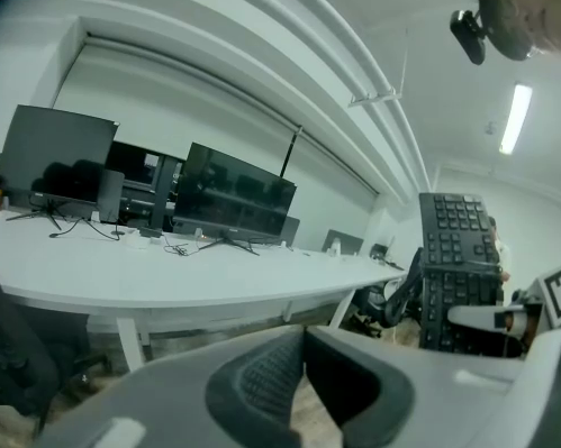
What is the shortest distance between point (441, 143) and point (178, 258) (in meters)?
3.835

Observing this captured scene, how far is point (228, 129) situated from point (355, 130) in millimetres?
1150

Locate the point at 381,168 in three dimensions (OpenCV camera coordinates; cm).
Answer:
(131.0, -76.3, 197.3)

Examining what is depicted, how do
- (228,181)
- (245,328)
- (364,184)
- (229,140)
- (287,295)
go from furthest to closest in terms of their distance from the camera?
(364,184), (245,328), (229,140), (228,181), (287,295)

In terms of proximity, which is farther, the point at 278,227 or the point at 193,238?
the point at 278,227

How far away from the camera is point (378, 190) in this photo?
234.0 cm

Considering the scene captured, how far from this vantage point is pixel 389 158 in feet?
6.042

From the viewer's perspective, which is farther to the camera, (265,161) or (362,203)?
(362,203)

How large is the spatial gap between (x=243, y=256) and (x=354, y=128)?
4.973 ft

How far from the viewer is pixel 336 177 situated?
185.7 cm

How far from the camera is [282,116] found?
1307 mm

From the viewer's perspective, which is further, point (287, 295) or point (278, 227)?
point (278, 227)

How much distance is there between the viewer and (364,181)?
2133 mm

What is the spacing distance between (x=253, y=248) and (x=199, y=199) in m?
0.458

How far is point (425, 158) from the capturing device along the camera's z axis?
8.228ft

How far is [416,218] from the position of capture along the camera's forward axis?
8.764 ft

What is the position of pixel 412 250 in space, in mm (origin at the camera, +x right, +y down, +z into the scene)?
(2469, 465, 2601)

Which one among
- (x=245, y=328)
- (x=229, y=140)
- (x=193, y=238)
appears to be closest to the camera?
(x=193, y=238)

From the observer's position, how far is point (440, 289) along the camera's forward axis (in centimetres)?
16.0

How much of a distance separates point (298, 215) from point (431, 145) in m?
2.937

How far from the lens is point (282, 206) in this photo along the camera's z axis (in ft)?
3.429

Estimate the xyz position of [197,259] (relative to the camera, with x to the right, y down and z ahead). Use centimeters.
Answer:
(-35.2, 14.5, 67.8)

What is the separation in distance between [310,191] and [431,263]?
5.150ft
